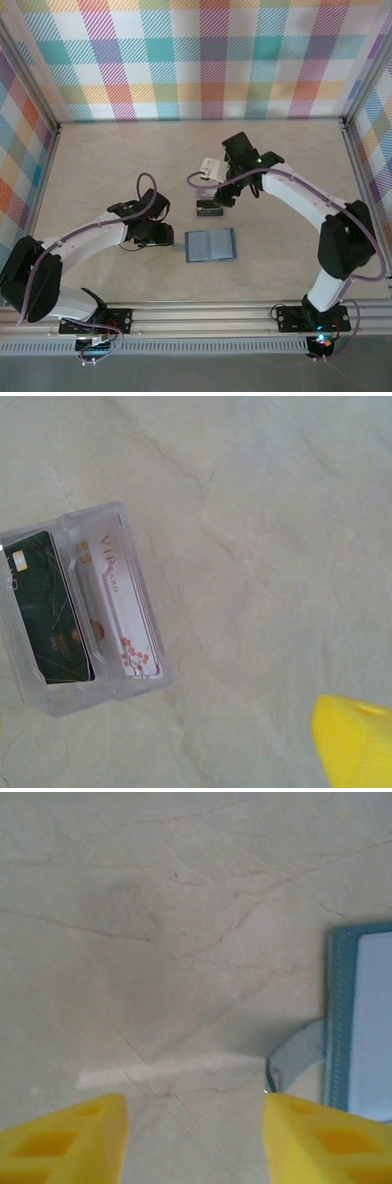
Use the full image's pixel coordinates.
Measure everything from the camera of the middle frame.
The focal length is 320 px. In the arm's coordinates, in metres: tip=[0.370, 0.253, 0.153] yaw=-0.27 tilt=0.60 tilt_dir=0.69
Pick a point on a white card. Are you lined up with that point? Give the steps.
White card: pixel (124, 604)
Spot straight below the gripper: (92, 660)
Error right in the image ≈ 0.016 m
Error up in the image ≈ 0.031 m
Image right, in the arm's axes = (cos(yaw), sin(yaw)) = (cos(-0.27), sin(-0.27)) = (0.964, -0.267)
Image up, in the arm's axes = (-sin(yaw), cos(yaw)) = (0.267, 0.964)
Move = error right × image right + error up × image up = 0.016 × (0.964, -0.267) + 0.031 × (0.267, 0.964) = (0.024, 0.026) m
Goal = tip + move = (0.370, 0.253) + (0.024, 0.026) = (0.394, 0.279) m
Length of the move = √(0.024² + 0.026²) = 0.035 m
Lined up (within 0.02 m)? 0.035 ≥ 0.02, so no
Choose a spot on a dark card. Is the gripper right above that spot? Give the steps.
Dark card: pixel (50, 608)
Spot straight below the gripper: (92, 660)
Error right in the image ≈ -0.021 m
Error up in the image ≈ 0.030 m
Image right, in the arm's axes = (cos(yaw), sin(yaw)) = (cos(-0.27), sin(-0.27)) = (0.964, -0.267)
Image up, in the arm's axes = (-sin(yaw), cos(yaw)) = (0.267, 0.964)
Move = error right × image right + error up × image up = -0.021 × (0.964, -0.267) + 0.030 × (0.267, 0.964) = (-0.012, 0.035) m
Goal = tip + move = (0.370, 0.253) + (-0.012, 0.035) = (0.358, 0.288) m
Length of the move = √((-0.012)² + 0.035²) = 0.037 m
Lined up (within 0.02 m)? 0.037 ≥ 0.02, so no
